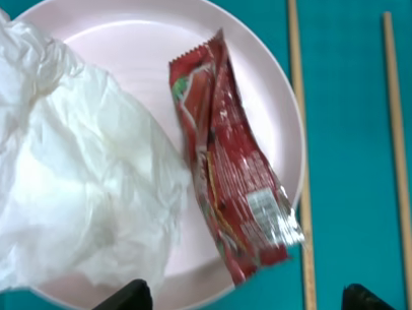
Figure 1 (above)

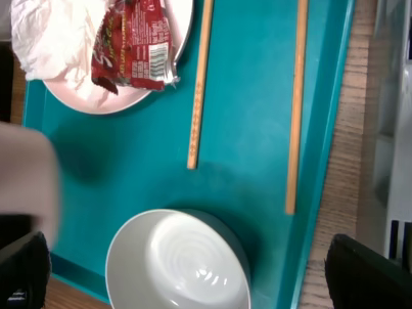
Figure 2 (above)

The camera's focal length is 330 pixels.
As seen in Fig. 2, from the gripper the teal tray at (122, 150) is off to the left.
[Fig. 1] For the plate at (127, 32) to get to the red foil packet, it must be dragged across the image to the right.
